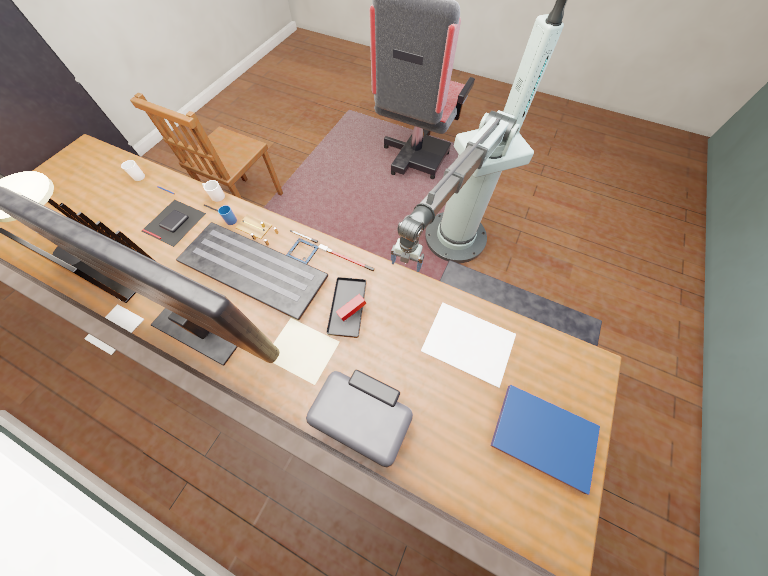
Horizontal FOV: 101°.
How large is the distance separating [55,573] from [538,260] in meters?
2.635

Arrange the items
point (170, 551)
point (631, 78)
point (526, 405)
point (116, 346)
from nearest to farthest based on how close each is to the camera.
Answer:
point (116, 346), point (526, 405), point (170, 551), point (631, 78)

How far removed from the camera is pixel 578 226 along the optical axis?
8.420ft

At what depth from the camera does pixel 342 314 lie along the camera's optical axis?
1.355m

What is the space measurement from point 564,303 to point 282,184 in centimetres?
246.8

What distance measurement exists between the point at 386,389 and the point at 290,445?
0.343m

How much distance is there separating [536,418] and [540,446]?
3.70 inches

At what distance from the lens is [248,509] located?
168.1cm

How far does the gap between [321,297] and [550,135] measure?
116.43 inches

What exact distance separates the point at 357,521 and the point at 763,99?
4.324m

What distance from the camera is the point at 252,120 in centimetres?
317.8

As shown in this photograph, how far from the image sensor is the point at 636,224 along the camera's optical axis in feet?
8.456

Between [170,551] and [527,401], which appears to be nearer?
[527,401]

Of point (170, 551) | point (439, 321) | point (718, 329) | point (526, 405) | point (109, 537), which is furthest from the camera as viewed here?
point (718, 329)

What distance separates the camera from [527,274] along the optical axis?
235.6 cm

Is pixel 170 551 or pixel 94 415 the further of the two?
pixel 94 415

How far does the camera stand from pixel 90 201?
170.5 cm

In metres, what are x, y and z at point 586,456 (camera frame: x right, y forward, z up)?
(0.721, 1.121, -0.600)

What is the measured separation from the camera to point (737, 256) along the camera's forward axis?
2144mm

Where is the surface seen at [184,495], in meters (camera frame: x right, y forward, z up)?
(-1.084, 1.709, -1.127)

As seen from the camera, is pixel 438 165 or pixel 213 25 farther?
pixel 213 25

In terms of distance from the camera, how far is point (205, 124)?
3148 millimetres

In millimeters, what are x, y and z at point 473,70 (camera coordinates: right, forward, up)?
(1007, 3539, 2446)
